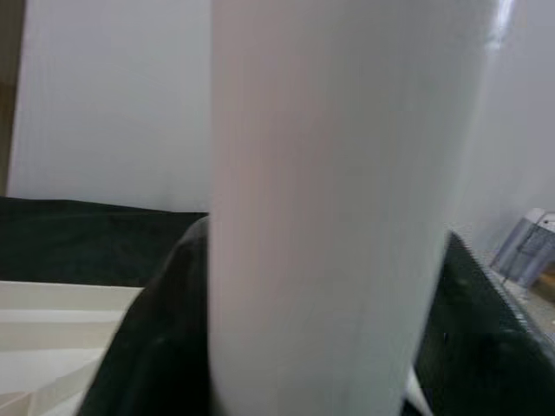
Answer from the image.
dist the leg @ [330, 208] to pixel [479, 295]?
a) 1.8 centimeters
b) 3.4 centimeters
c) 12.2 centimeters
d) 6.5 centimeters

b) 3.4 centimeters

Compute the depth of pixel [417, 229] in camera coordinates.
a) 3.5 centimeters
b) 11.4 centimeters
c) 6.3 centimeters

c) 6.3 centimeters

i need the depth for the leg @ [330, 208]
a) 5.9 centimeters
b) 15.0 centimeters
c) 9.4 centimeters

a) 5.9 centimeters

